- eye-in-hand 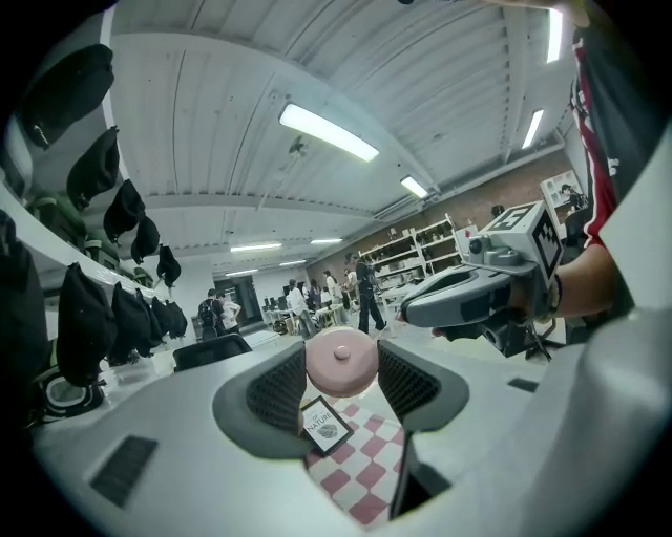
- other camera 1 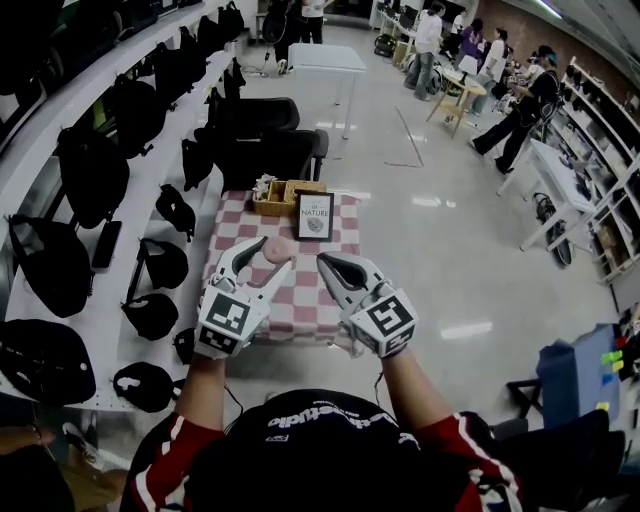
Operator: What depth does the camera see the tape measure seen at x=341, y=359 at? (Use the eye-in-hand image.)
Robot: 0.11 m
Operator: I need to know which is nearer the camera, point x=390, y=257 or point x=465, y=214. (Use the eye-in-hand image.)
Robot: point x=465, y=214
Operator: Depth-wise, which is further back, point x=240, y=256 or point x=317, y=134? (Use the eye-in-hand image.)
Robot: point x=240, y=256
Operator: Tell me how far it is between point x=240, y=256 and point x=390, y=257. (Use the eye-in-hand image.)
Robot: 4.27 m
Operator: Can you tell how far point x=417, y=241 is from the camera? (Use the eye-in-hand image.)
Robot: 3.93 m
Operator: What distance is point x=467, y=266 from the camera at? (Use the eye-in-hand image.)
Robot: 0.16 m
